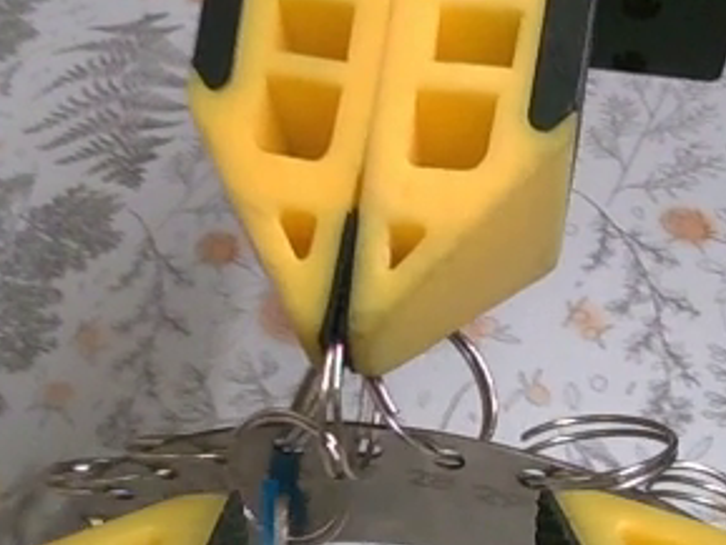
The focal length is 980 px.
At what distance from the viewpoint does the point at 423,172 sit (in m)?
0.119

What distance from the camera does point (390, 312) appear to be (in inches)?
4.67

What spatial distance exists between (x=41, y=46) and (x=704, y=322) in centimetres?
40.8

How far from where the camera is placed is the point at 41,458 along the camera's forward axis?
37.5 cm

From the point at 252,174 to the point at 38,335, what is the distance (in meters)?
0.321

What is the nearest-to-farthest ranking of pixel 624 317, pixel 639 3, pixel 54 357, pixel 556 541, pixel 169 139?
pixel 556 541 < pixel 639 3 < pixel 624 317 < pixel 54 357 < pixel 169 139

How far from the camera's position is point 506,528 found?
0.450ft

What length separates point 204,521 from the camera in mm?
85

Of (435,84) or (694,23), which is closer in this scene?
(435,84)

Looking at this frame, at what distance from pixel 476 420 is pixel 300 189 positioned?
0.826 ft

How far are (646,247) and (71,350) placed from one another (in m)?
0.241

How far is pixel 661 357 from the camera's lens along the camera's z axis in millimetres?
367

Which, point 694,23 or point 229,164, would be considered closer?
point 229,164

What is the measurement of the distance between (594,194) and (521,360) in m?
0.095

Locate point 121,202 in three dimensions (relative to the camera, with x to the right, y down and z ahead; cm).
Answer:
(-11.5, -3.4, 46.8)

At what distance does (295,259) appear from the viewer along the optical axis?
121 mm

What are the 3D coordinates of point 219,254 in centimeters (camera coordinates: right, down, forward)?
(-6.3, -0.8, 43.5)

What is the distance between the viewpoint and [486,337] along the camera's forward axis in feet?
1.262

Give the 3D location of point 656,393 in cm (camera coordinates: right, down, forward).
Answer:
(10.6, 4.3, 35.7)

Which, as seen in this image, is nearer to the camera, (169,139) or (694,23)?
(694,23)

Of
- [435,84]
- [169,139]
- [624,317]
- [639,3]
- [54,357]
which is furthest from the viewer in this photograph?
[169,139]

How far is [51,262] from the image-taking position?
1.464 ft

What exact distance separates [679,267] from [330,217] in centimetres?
30.4
